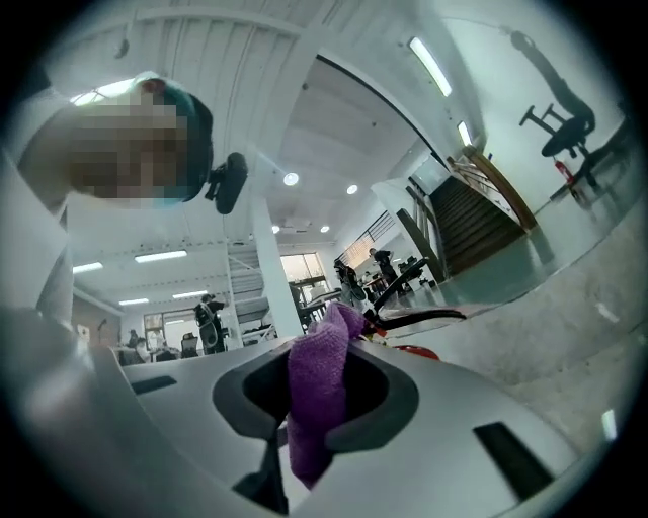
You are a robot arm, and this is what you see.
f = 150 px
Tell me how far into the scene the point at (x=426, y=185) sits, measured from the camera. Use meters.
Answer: 6.031 m.
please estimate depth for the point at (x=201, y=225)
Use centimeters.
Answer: It's roughly 252.0 cm from the lens.
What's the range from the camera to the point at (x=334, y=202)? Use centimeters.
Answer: Maybe 712.0 cm.
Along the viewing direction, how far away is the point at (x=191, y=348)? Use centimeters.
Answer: It's roughly 250.8 cm from the lens.
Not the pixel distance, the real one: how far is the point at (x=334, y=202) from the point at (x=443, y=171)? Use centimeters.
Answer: 538.6 cm
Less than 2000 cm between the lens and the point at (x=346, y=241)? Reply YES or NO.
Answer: YES
